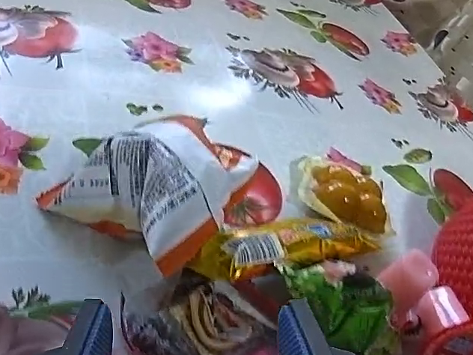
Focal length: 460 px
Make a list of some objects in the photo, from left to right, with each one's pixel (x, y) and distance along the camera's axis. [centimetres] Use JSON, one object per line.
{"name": "white orange snack bag", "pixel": [163, 183], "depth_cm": 18.5}
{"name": "yellow snack packet", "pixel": [233, 255], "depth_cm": 20.4}
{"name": "pink plastic bottle", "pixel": [409, 277], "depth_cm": 22.5}

